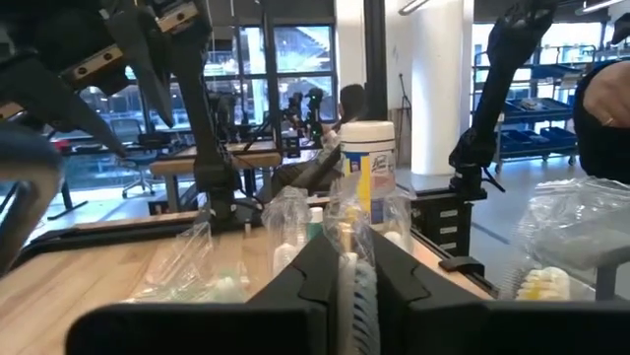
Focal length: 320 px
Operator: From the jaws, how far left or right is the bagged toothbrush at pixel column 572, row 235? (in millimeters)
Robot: 72 millimeters right
